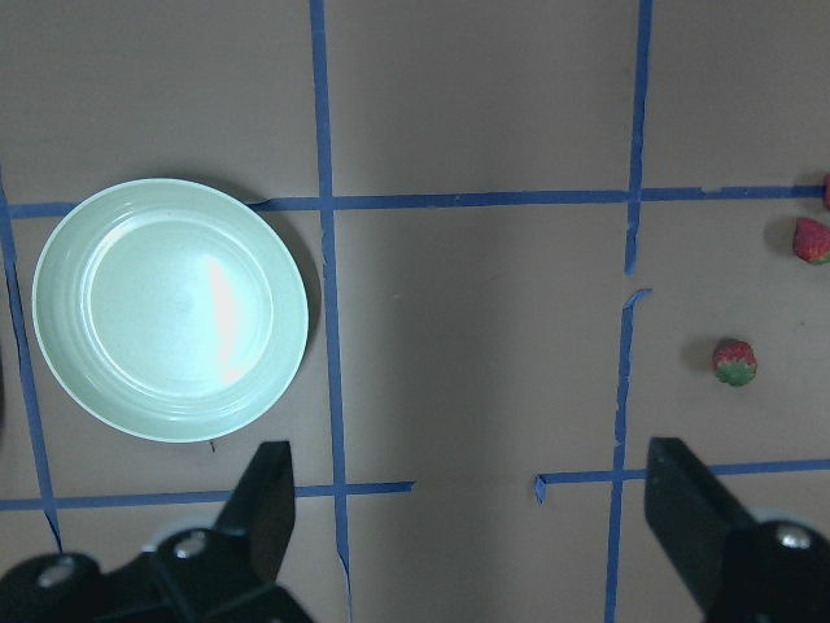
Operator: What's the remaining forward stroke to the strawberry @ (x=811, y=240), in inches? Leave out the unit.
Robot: 12.9
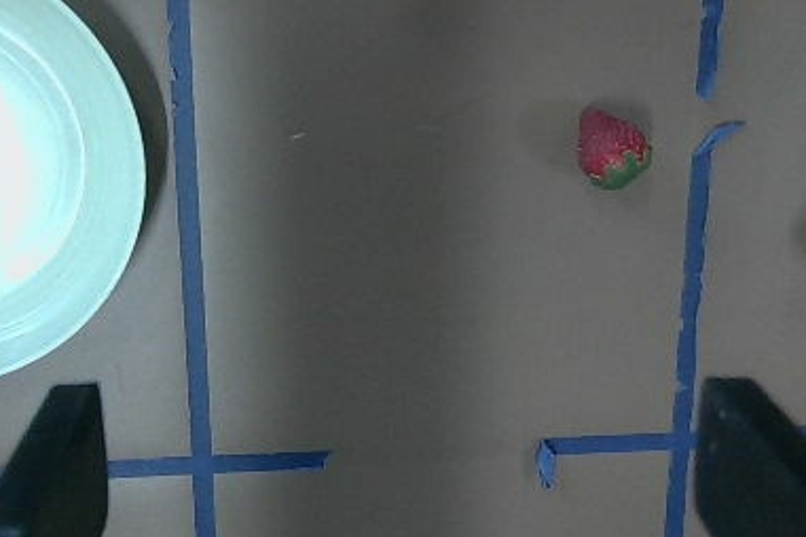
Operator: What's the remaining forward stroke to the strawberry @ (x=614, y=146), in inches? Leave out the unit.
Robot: 10.8
